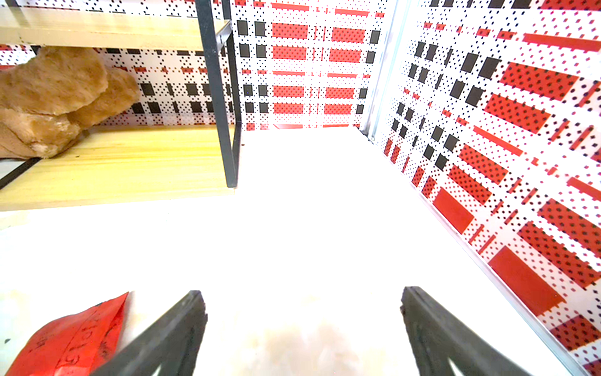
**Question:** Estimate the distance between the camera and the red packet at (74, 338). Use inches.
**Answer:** approx. 6.1 inches

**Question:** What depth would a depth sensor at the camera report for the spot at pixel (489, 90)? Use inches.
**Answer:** approx. 10.7 inches

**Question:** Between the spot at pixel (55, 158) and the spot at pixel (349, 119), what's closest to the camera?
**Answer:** the spot at pixel (55, 158)

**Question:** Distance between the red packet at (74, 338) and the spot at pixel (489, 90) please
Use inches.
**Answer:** approx. 18.9 inches

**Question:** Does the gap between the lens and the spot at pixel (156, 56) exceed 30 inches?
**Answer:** no

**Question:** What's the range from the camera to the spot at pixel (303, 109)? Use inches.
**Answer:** approx. 18.9 inches

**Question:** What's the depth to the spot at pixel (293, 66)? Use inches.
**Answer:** approx. 16.9 inches

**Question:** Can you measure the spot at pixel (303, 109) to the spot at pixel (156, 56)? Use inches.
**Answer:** approx. 11.4 inches

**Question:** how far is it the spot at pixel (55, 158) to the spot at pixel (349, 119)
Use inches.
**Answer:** approx. 21.4 inches

